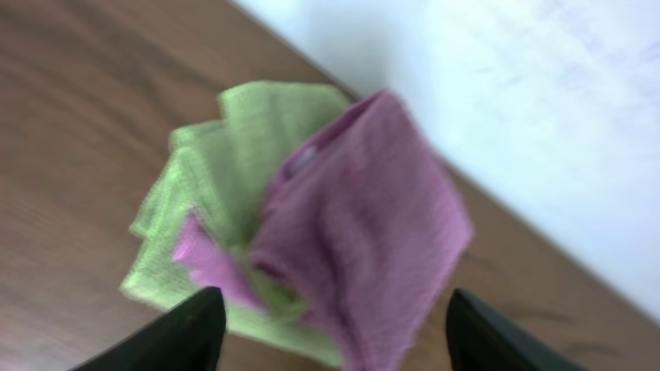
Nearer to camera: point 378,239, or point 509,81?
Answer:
point 378,239
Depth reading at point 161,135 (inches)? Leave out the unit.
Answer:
9.6
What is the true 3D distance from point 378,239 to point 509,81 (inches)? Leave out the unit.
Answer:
7.6
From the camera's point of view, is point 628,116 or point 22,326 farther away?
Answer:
point 628,116
